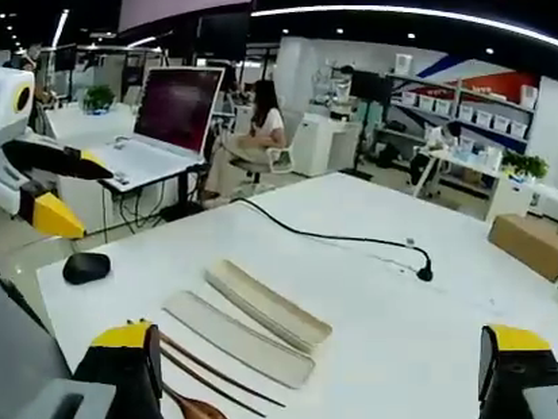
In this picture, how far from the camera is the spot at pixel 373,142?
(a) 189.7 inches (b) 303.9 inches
(a) 189.7 inches
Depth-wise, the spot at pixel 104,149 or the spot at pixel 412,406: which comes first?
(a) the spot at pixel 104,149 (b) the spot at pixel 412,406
(b) the spot at pixel 412,406
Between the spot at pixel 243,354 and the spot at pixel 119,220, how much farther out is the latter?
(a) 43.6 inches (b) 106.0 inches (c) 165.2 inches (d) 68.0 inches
(d) 68.0 inches
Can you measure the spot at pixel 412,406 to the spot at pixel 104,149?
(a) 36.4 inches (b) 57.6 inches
(a) 36.4 inches
